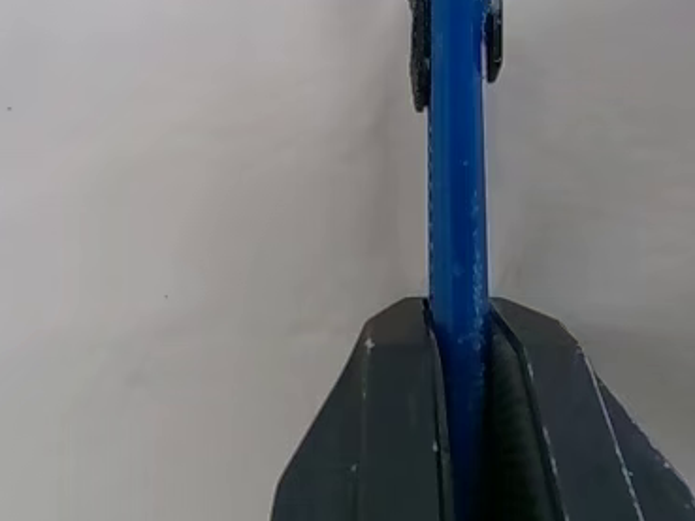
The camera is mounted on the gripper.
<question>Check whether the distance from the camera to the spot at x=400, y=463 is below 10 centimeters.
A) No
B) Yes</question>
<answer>B</answer>
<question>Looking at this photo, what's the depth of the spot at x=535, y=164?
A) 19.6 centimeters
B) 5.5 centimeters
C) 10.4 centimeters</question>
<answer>C</answer>
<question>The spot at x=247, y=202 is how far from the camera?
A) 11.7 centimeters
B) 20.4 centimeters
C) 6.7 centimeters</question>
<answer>A</answer>
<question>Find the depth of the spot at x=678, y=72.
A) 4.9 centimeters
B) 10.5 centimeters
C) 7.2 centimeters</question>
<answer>B</answer>
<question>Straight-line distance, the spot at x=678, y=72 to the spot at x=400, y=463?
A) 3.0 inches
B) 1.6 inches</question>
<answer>A</answer>
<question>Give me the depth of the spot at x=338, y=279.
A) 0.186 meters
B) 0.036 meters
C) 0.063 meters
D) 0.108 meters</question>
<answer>D</answer>
